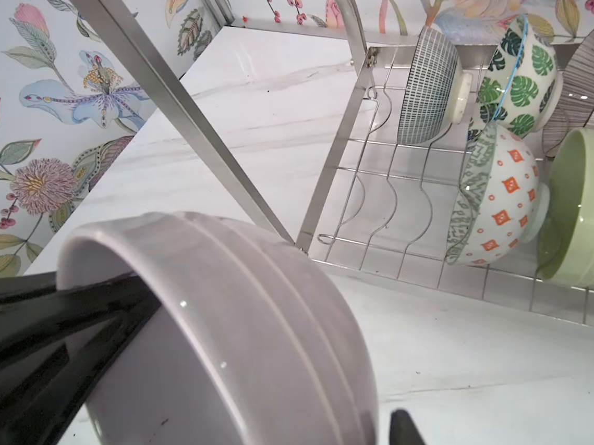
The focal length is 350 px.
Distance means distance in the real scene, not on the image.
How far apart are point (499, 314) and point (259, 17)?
2.254 feet

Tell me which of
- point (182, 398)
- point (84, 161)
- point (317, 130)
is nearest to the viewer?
point (182, 398)

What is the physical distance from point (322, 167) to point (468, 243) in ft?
0.86

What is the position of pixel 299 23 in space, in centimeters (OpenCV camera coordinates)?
(0.9, -35.8, 68.4)

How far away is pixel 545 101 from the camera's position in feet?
0.93

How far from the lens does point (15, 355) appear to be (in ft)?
0.36

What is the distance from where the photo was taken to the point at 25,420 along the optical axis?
121 millimetres

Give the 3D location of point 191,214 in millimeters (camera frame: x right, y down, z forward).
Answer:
(-27, -2, 98)

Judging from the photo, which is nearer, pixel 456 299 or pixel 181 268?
pixel 181 268

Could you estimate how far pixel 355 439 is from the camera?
73 mm

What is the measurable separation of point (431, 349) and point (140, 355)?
263 millimetres

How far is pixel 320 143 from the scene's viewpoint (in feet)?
1.63

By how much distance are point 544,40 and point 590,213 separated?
16.9cm

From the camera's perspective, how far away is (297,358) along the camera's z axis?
7.0 centimetres

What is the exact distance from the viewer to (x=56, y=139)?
633mm

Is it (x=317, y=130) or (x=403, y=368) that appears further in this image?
(x=317, y=130)

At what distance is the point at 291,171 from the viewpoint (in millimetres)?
491

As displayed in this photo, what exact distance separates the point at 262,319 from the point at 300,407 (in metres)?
0.02

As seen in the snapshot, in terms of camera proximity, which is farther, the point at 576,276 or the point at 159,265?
the point at 576,276

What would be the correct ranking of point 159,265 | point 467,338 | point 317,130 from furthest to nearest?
1. point 317,130
2. point 467,338
3. point 159,265

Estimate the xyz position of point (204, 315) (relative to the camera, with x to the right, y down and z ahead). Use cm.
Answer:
(-1.7, 1.6, 6.7)

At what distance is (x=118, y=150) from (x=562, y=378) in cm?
75.5

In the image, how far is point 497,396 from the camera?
280 mm
